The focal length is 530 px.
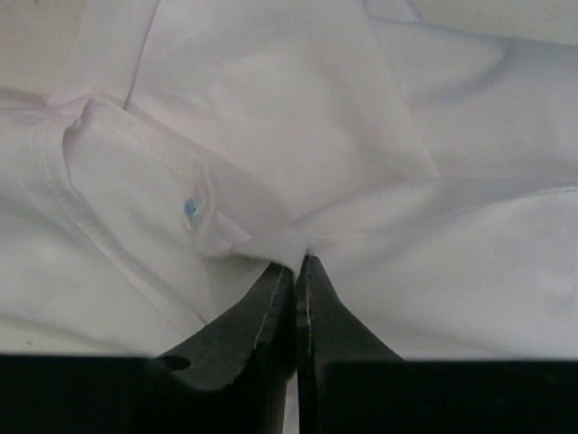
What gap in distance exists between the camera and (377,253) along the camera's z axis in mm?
210

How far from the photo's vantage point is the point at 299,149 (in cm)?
24.5

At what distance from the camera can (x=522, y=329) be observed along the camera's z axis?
0.22 meters

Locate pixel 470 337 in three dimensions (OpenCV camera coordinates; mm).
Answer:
(78, 52, 221)

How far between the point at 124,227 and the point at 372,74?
132 millimetres

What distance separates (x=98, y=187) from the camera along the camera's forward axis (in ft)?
0.79

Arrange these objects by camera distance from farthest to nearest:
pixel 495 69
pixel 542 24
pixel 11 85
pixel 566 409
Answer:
pixel 11 85
pixel 542 24
pixel 495 69
pixel 566 409

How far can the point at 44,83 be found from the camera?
0.30 metres

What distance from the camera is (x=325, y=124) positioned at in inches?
9.53

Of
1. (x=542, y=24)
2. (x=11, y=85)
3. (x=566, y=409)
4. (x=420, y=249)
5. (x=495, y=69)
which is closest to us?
(x=566, y=409)

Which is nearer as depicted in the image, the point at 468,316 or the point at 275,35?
the point at 468,316

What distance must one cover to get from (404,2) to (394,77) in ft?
0.14

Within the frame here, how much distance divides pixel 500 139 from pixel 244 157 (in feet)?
0.38

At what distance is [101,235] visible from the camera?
24.9 centimetres

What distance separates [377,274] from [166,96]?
13.0cm

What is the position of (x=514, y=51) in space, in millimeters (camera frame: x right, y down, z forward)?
(104, -76, 235)

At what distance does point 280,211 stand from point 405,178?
0.06 m

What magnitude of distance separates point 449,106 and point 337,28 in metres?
0.06

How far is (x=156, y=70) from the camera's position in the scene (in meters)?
0.25

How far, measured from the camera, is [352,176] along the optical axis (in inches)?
9.49

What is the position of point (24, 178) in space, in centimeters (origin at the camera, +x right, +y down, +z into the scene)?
(-11.8, -1.8, 24.1)

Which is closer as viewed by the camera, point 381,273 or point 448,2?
point 381,273
